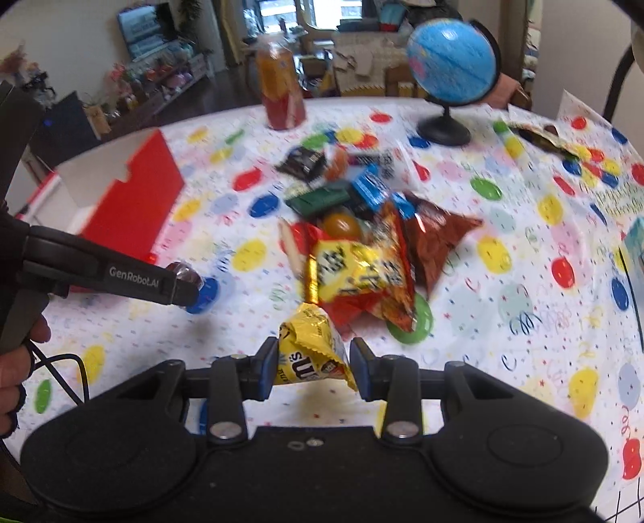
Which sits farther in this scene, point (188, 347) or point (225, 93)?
point (225, 93)

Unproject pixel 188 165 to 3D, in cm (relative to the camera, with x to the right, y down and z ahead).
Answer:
(-22.3, -19.1, 46.7)

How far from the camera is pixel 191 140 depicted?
0.534 metres

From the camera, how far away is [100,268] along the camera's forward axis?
10.2cm

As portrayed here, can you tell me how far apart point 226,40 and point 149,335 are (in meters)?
4.964

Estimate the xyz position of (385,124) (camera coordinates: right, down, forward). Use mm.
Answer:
(121, -264, 470)

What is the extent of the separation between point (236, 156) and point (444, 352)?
16.38 inches

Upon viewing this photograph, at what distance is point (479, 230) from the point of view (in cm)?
30.3

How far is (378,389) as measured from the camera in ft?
0.301

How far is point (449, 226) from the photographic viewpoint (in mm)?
250

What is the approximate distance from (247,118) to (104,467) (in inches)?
24.98

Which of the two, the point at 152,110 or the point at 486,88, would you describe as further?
the point at 152,110

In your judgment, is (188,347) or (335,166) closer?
(188,347)

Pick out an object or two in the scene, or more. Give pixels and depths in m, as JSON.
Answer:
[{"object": "green packet", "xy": [320, 199], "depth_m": 0.301}, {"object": "black stand", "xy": [444, 130], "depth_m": 0.424}, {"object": "small yellow snack packet", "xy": [315, 349], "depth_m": 0.124}, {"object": "red-orange can", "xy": [279, 93], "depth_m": 0.433}, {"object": "brown bag", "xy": [438, 237], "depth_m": 0.255}, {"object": "black packet", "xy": [301, 161], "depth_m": 0.380}]

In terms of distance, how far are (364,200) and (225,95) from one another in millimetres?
3335

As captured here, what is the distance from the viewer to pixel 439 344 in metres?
0.234

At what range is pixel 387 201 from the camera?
0.272m

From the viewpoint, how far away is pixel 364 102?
54.3cm
